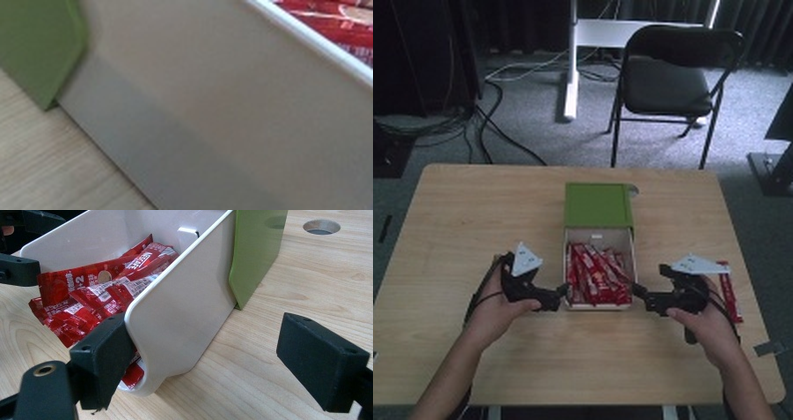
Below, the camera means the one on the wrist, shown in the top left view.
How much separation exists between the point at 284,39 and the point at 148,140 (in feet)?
0.26

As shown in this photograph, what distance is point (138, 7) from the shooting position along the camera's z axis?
109 mm

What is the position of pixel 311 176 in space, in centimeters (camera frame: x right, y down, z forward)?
(2.4, 1.4, 9.8)

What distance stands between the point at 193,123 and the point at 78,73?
65 millimetres

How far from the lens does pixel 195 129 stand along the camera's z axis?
0.401 ft

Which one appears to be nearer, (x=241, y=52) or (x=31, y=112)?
(x=241, y=52)

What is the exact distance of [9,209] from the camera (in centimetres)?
17.4

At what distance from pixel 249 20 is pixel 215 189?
0.203 ft

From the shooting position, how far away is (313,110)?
0.09 m

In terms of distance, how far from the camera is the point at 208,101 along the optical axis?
10.9 cm

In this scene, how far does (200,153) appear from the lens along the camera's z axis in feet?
0.42

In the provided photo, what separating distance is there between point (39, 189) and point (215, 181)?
0.276ft

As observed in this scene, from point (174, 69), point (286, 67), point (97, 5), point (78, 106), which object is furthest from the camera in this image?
point (78, 106)

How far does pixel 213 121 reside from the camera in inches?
4.39

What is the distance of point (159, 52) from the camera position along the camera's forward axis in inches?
4.44

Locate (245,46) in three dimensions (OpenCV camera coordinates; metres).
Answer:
(0.011, -0.011, 0.091)

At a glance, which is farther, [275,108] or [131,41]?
[131,41]

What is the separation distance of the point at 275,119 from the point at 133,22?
0.140 ft

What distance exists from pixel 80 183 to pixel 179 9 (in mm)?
110

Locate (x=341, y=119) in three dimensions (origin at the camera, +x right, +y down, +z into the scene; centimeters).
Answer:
(2.6, 0.2, 8.5)

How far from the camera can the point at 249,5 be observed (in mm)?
85

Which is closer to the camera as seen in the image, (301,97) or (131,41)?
(301,97)

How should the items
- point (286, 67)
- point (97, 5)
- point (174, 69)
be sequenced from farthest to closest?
point (97, 5)
point (174, 69)
point (286, 67)
